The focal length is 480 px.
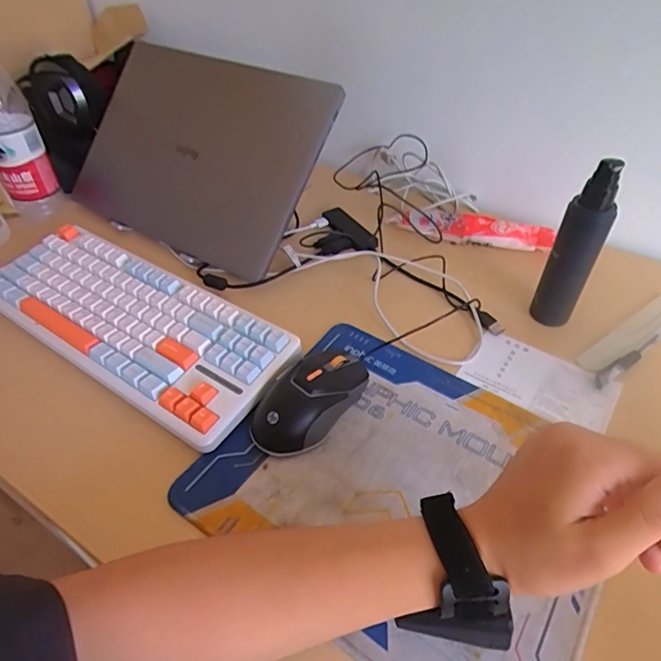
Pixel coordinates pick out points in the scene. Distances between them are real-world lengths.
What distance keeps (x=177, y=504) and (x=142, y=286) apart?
0.802 feet

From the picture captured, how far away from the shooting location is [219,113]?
0.714 meters

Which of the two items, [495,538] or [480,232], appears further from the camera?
[480,232]

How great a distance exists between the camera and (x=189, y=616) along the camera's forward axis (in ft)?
0.859

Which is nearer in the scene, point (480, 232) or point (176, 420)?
point (176, 420)

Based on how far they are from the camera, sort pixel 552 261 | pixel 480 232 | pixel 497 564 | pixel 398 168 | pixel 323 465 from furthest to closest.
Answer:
pixel 398 168 > pixel 480 232 > pixel 552 261 > pixel 323 465 > pixel 497 564

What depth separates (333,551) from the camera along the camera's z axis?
0.274m

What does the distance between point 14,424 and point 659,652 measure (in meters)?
0.739

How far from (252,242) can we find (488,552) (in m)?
0.807

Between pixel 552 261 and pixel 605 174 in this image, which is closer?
pixel 605 174

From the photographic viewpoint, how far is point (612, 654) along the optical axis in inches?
12.06

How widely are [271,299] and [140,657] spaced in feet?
1.227

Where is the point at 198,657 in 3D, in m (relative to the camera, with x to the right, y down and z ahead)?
(-0.071, 0.177, 0.262)

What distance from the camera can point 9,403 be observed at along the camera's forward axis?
0.654 m

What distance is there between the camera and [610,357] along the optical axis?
47.5 centimetres

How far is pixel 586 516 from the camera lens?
231 millimetres

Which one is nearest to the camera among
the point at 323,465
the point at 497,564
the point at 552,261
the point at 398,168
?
the point at 497,564

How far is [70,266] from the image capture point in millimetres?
553

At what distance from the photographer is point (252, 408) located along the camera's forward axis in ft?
1.387

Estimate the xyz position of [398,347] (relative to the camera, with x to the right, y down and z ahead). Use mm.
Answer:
(69, 18, 486)

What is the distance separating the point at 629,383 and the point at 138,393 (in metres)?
0.452

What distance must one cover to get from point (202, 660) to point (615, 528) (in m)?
0.223

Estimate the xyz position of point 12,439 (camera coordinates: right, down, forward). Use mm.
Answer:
(-440, 151, 668)
